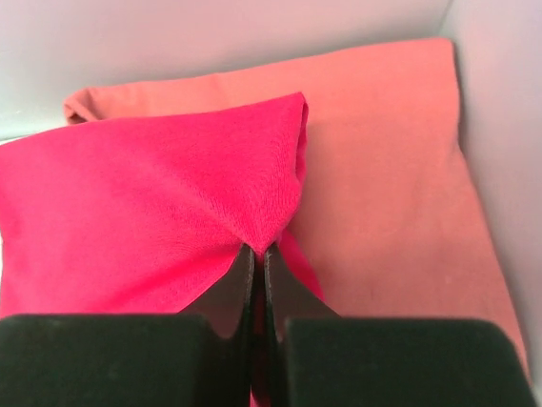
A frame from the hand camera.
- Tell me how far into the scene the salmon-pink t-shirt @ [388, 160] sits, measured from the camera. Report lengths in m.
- Roughly 0.22 metres.
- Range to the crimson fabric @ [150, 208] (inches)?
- Roughly 7 inches.
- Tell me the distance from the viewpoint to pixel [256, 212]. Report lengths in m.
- Roughly 0.15 metres.
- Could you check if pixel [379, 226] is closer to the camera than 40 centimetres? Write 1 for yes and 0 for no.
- 1
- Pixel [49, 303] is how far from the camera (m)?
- Roughly 0.18 metres.
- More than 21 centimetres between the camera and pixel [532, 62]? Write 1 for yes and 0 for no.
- 0
